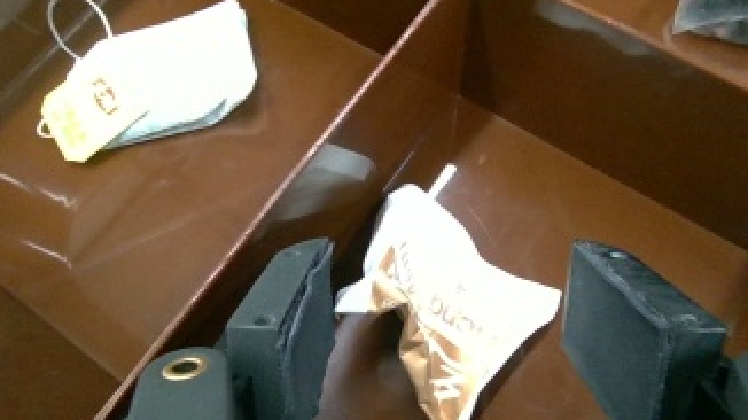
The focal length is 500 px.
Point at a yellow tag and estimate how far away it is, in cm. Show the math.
Location: (90, 109)
Opposite edges: (54, 136), (118, 87)
Apparent size = sqrt((118 - 54)^2 + (136 - 87)^2) = 81 px
True size ≈ 2.4 cm
Distance from the camera = focal length * true size / apparent size = 500 * 2.4 / 81 = 14.8 cm
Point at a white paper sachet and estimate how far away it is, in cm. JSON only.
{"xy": [471, 308], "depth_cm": 12.2}
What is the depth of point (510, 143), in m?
0.148
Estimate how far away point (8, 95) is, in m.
0.158
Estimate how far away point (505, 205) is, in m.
0.142
